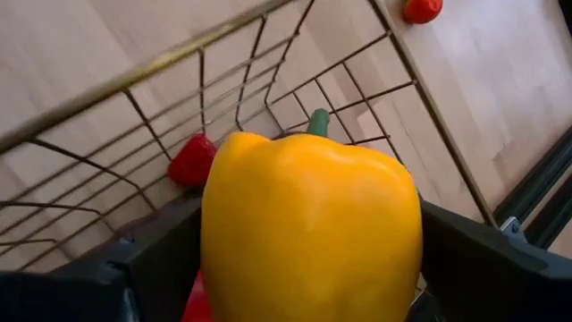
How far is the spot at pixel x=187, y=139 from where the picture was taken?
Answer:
21.7 cm
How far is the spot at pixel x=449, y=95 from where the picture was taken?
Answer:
32.1 cm
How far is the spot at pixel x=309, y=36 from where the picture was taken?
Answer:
25.7 cm
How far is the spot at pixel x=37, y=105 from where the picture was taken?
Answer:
18.3 cm
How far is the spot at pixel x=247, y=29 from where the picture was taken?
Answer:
23.6 cm
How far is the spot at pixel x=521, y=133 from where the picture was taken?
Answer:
37.0 cm
